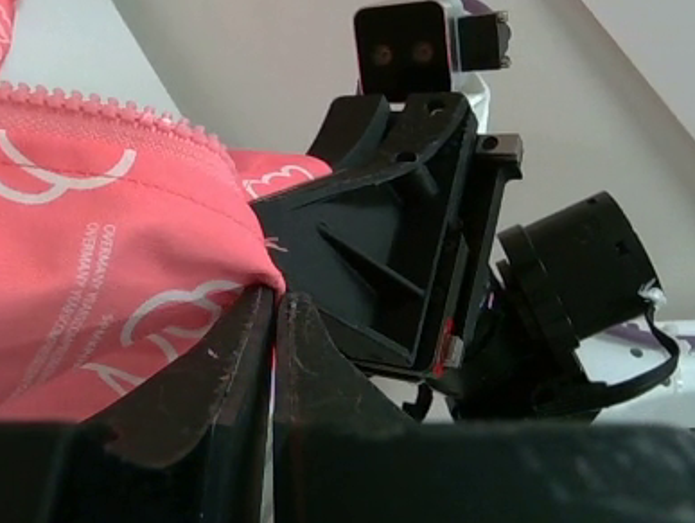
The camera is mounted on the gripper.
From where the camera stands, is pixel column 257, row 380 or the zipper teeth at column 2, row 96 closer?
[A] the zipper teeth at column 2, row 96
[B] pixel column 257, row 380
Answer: [B]
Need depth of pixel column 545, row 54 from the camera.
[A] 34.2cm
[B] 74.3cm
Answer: [B]
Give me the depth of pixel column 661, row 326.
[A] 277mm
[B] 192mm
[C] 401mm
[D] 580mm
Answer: [C]
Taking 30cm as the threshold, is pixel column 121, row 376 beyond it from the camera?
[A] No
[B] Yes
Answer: [A]
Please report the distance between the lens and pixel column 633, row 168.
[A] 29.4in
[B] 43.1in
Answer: [A]
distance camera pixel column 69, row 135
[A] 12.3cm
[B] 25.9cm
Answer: [A]
